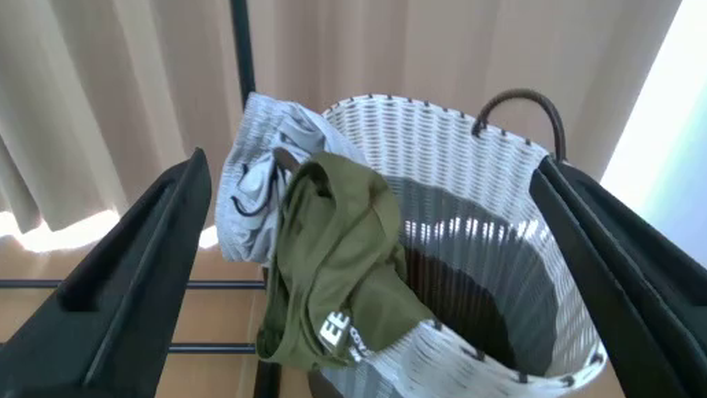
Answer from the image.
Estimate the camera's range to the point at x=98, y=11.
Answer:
818mm
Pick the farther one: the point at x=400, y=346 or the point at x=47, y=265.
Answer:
the point at x=47, y=265
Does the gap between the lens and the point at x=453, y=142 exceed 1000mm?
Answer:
no
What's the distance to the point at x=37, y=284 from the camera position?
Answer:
936mm
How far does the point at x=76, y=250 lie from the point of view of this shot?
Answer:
1035mm
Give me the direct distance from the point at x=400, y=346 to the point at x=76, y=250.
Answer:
952mm
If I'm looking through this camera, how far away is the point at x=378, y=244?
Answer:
399mm
